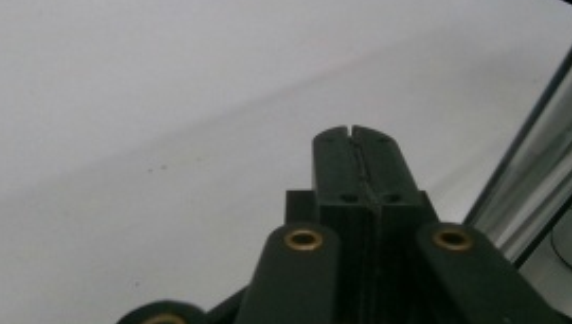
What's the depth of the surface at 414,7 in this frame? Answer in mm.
I'd estimate 355 millimetres.
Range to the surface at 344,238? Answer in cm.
The surface at 344,238 sits about 7.9 centimetres away.
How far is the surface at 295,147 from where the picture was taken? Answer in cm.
21.6 centimetres.
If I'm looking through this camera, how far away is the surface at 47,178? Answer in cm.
It's roughly 18.0 centimetres from the lens.
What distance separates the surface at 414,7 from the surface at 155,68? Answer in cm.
Estimated: 21.7 centimetres.
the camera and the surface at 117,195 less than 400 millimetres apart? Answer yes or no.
Yes.
